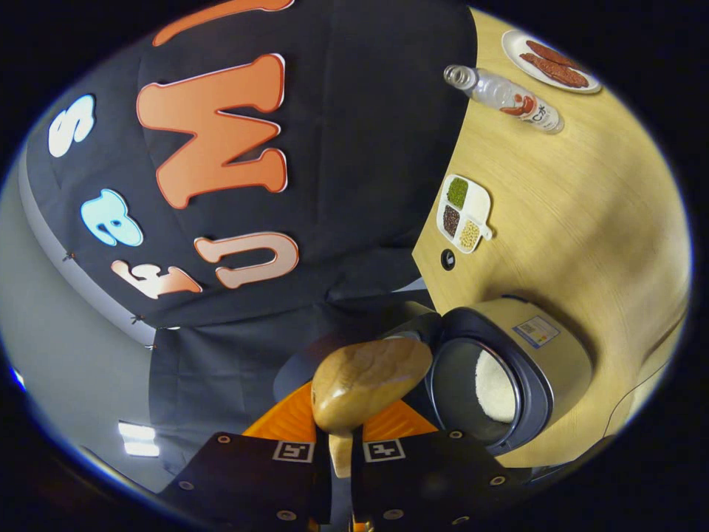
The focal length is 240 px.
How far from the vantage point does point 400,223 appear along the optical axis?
69.7 centimetres

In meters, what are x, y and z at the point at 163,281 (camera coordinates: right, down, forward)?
(-0.639, 0.054, 0.607)

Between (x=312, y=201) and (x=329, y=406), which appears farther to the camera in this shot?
(x=312, y=201)

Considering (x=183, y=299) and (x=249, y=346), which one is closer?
(x=183, y=299)

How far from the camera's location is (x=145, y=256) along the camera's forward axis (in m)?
0.508

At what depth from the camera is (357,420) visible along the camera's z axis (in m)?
0.079

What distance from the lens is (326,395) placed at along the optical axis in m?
0.077

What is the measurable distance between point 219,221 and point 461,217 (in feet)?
1.906

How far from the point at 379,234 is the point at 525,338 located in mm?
570

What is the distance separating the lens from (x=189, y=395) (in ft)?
2.237

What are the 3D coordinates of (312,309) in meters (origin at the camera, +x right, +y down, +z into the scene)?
(-0.175, 0.204, 0.960)

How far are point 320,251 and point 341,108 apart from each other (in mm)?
469

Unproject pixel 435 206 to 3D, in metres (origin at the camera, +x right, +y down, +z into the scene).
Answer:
(0.225, -0.186, 0.611)

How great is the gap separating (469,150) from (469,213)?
6.47 inches

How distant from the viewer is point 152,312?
28.49 inches

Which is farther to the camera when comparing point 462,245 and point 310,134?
point 462,245

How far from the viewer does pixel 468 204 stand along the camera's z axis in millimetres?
454

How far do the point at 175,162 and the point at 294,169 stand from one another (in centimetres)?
27.4

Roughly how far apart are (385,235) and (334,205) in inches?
8.26

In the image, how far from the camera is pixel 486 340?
0.231m

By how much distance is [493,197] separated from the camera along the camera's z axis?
39.2cm

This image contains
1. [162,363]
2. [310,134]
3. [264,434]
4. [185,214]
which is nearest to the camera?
[264,434]

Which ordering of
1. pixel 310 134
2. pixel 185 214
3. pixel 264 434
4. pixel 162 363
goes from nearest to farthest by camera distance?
pixel 264 434 → pixel 310 134 → pixel 185 214 → pixel 162 363
